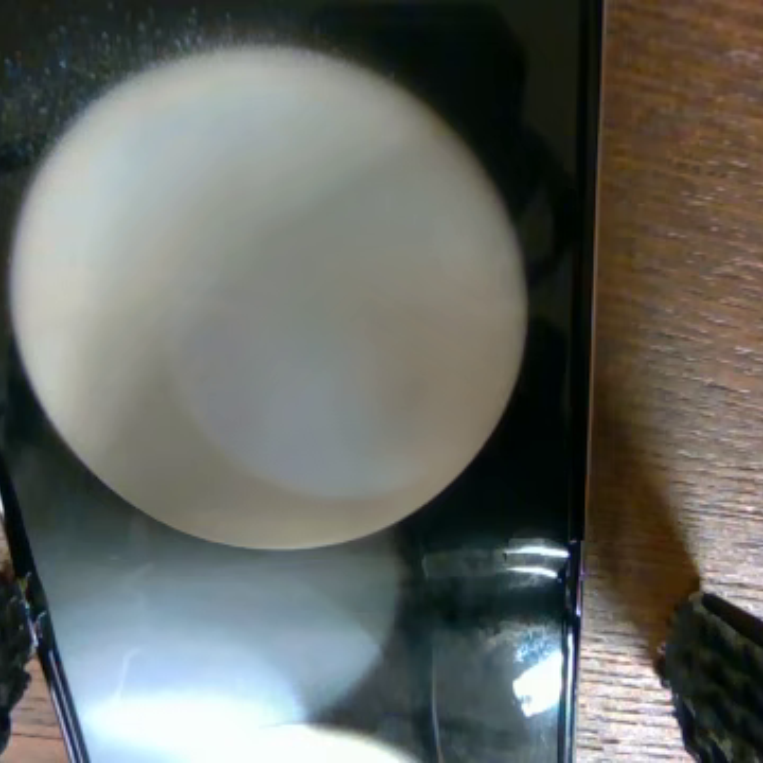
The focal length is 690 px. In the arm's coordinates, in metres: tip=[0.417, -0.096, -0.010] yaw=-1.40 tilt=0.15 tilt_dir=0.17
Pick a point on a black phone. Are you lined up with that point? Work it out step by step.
Black phone: pixel (376, 647)
Where the gripper would land: (355, 625)
Error right in the image: about 0.002 m
Error up in the image: about -0.003 m
Image right, in the arm's axes = (cos(yaw), sin(yaw)) = (cos(-1.40), sin(-1.40)) = (0.170, -0.985)
Image up, in the arm's axes = (-sin(yaw), cos(yaw)) = (0.985, 0.170)
Move = error right * image right + error up * image up = 0.002 * (0.170, -0.985) + (-0.003) * (0.985, 0.170) = (-0.003, -0.002) m
Target = tip + move = (0.417, -0.096) + (-0.003, -0.002) = (0.414, -0.098) m
Distance to move = sqrt((-0.003)^2 + (-0.002)^2) = 0.004 m
Lined up (within 0.02 m)? 0.004 < 0.02, so yes
